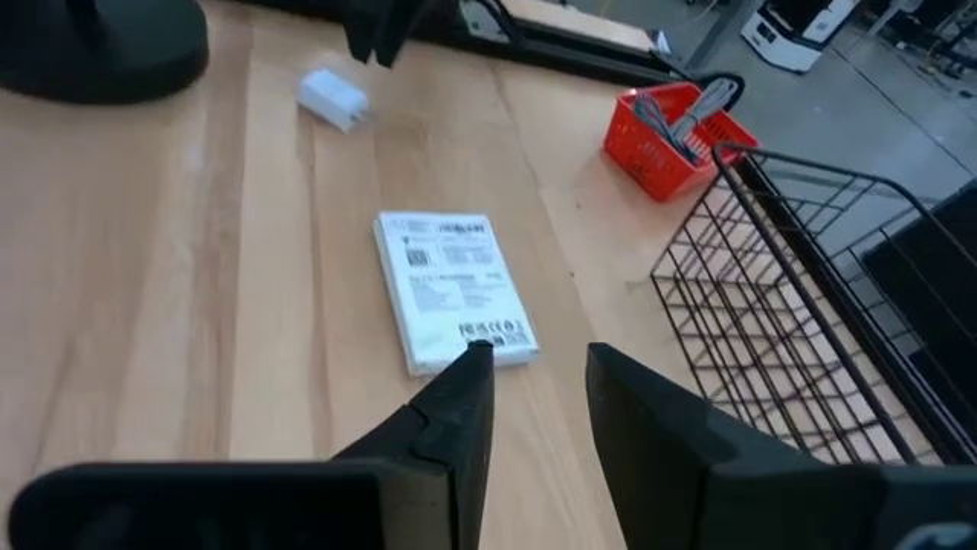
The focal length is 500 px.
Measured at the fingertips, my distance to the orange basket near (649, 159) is 42.3 cm.
